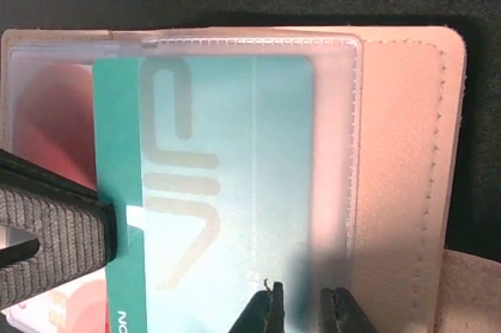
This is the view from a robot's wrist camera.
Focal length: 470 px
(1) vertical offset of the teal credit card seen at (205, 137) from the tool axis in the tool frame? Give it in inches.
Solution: Up: 1.1 inches
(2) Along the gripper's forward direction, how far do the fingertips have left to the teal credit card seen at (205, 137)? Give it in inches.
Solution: 0.9 inches
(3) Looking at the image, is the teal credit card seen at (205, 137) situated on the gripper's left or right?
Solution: Left
